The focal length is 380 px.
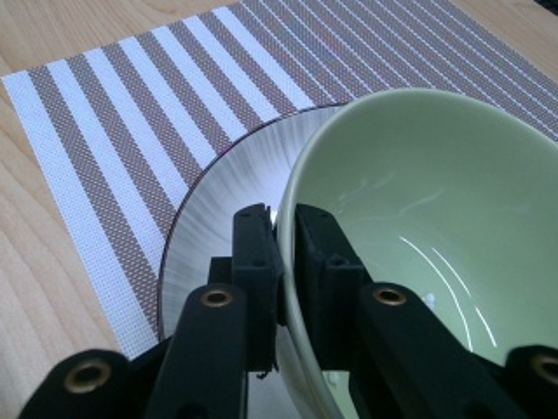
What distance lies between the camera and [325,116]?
0.189 meters

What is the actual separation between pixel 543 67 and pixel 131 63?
274mm

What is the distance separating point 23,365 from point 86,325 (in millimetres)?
27

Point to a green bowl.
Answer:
(447, 210)

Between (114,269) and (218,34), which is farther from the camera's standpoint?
(218,34)

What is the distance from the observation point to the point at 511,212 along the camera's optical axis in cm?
12.9

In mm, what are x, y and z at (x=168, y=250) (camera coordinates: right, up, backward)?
(-42, -15, -140)

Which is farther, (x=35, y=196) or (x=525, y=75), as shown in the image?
(x=525, y=75)

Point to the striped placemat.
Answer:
[143, 105]

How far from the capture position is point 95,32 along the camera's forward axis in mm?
237

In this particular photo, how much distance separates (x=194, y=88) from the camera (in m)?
0.224

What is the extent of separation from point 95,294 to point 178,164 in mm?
76

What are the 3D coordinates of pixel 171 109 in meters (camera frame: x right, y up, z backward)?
(-0.062, 0.058, -0.214)

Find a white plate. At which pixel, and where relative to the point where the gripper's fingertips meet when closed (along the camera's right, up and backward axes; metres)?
(231,201), offset (-0.022, 0.010, -0.055)

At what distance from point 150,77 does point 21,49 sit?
0.277 ft

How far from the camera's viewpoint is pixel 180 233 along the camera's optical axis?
0.146 m

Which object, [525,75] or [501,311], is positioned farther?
[525,75]

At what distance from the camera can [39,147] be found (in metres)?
0.191

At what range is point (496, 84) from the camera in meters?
0.257

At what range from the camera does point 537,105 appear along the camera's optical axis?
0.252 metres
